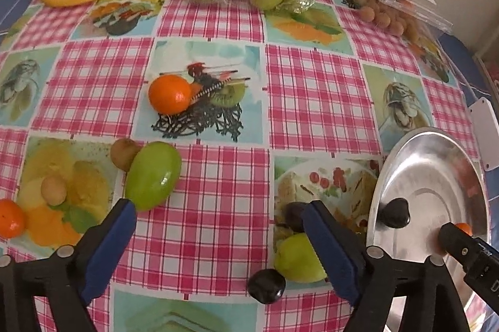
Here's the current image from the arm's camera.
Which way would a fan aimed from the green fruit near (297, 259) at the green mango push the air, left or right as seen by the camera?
left

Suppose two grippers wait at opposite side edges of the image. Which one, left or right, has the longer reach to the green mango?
right

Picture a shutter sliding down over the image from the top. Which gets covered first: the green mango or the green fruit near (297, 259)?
the green mango

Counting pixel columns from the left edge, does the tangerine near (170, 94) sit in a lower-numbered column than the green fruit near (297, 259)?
yes

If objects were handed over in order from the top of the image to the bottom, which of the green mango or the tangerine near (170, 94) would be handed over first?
the tangerine

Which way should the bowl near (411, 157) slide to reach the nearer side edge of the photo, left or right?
right

